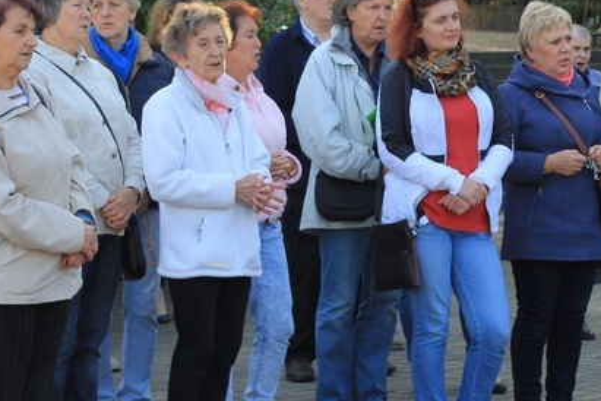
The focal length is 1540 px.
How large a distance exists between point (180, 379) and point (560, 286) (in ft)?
6.47

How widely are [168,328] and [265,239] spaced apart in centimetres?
390

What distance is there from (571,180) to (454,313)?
395 centimetres

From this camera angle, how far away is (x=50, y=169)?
523cm

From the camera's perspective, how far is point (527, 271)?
7.00 metres

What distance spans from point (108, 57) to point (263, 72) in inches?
55.7

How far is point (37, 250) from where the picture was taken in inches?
202

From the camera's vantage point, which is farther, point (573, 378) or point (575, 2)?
point (575, 2)

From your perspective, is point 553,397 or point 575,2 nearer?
point 553,397

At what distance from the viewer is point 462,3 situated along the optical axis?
694 cm

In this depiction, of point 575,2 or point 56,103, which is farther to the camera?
point 575,2

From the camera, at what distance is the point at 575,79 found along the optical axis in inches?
283

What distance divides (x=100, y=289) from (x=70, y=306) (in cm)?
33

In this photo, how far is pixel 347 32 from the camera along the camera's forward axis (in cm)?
746

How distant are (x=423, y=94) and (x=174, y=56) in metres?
1.13

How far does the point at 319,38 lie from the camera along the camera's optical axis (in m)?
8.37

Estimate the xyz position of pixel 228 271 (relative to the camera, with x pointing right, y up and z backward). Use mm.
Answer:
(-279, -277, -6033)

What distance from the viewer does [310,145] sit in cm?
730

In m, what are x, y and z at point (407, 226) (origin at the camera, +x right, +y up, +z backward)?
(0.46, -0.11, -6.58)

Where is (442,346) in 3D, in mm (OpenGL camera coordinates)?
(621, -637, -6723)

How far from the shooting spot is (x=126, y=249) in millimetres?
6483
